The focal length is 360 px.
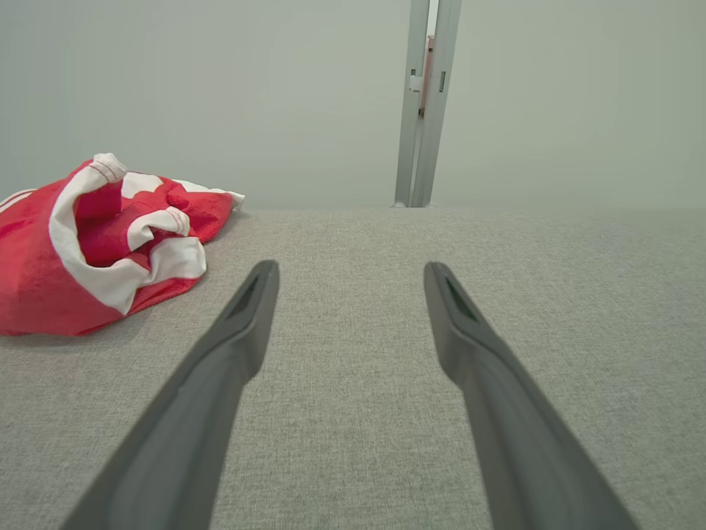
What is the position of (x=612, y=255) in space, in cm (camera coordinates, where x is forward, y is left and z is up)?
(36.2, -25.9, 1.0)

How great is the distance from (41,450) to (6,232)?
0.628 feet

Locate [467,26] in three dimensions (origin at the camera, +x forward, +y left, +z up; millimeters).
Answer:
(600, -195, 408)

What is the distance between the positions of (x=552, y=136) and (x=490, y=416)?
0.80 m

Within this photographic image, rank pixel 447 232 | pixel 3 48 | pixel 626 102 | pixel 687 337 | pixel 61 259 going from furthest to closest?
pixel 626 102
pixel 3 48
pixel 447 232
pixel 687 337
pixel 61 259

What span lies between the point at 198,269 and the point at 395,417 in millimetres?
196

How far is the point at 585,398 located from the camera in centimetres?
22.1

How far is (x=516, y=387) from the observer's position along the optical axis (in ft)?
0.23

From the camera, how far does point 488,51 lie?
624 millimetres

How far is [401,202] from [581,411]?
0.61m

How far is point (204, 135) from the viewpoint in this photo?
0.67 m

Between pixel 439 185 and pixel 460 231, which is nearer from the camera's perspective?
pixel 460 231

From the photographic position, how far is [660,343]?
260 mm

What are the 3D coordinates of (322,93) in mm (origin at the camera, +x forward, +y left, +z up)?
(646, 56, 316)

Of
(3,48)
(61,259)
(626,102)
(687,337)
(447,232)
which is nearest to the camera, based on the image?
(61,259)

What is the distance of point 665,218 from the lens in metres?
0.46

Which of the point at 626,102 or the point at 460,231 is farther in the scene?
the point at 626,102

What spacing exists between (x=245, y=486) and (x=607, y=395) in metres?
0.22

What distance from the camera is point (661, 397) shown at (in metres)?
0.22

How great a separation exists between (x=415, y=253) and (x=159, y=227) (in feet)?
0.73

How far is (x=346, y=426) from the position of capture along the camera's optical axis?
0.665 feet

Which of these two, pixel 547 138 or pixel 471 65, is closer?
pixel 471 65

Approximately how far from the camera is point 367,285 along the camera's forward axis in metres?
0.30
